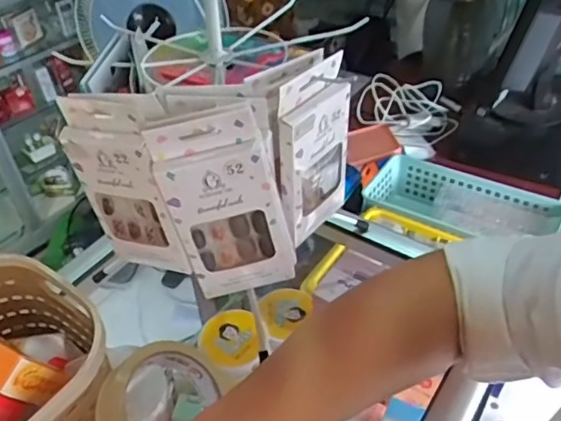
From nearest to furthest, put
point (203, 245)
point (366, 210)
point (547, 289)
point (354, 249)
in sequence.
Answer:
point (547, 289), point (203, 245), point (354, 249), point (366, 210)

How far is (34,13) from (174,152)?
1.68 metres

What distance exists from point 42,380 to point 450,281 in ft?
0.95

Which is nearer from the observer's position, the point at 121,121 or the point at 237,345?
the point at 121,121

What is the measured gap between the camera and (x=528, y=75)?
2.936ft

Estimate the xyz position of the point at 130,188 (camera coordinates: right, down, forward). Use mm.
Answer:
(-102, -15, 381)

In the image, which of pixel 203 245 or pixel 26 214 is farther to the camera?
pixel 26 214

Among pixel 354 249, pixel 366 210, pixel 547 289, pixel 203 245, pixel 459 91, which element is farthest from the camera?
pixel 459 91

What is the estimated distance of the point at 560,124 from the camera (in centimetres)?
101.0

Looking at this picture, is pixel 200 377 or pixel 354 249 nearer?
pixel 200 377

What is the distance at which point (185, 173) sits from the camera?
0.35m

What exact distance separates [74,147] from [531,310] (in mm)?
313

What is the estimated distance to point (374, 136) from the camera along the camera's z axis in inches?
40.24

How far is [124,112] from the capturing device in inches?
13.86

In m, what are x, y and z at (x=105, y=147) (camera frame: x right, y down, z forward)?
(-0.114, -0.041, 0.367)

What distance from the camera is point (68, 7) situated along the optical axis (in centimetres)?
171.3

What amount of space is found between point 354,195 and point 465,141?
282mm

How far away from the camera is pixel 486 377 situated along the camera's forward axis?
1.316 ft

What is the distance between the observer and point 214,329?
0.66m

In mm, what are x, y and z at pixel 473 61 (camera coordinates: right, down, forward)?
(394, -304, 1142)

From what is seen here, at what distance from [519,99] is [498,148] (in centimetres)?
9.3

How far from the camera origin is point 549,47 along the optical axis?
86.3 centimetres

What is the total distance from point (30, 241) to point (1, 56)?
64.4 cm
